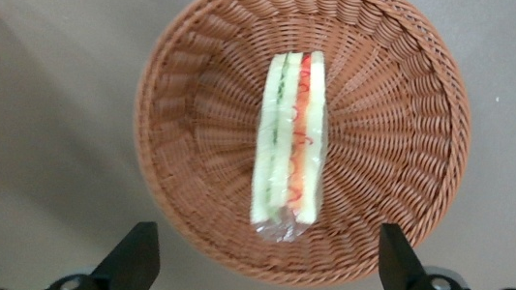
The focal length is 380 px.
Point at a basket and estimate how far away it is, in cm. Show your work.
Position in the image: (397, 98)
Edges: (164, 210), (439, 38)
Size in the image = √((439 − 164)² + (210 − 38)²) = 324 px
Real size ≈ 28.9 cm
Distance = focal length × real size ÷ size in the image = 380 × 28.9 ÷ 324 = 33.9 cm
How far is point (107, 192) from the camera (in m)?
0.412
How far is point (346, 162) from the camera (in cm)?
36.8
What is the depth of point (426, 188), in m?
0.343
